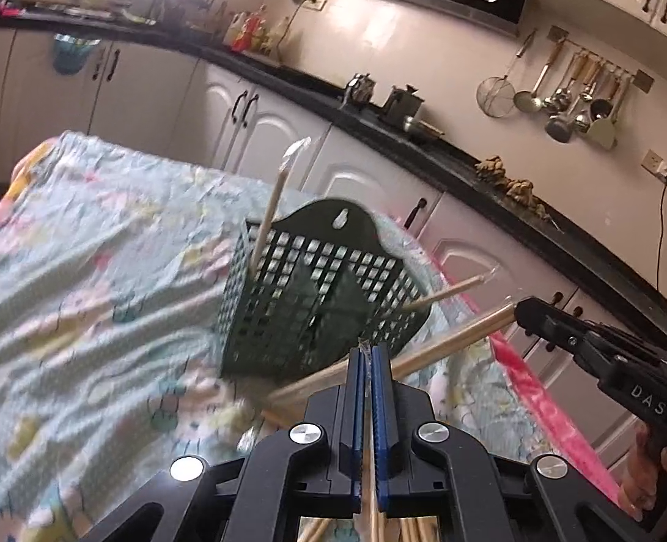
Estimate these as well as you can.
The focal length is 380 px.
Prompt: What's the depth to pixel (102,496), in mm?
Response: Around 178 mm.

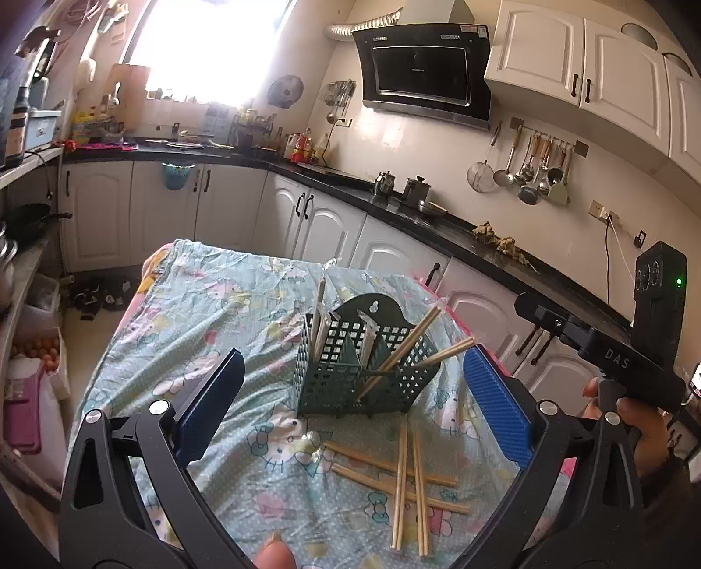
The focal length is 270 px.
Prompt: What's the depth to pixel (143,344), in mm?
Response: Around 310 mm.

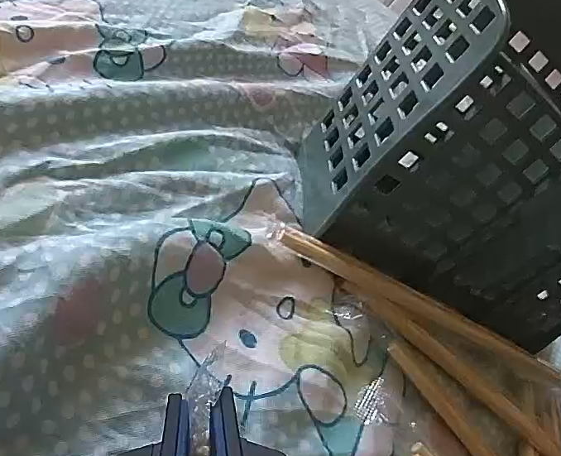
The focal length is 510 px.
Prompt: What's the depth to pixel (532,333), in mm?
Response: Around 263 mm.

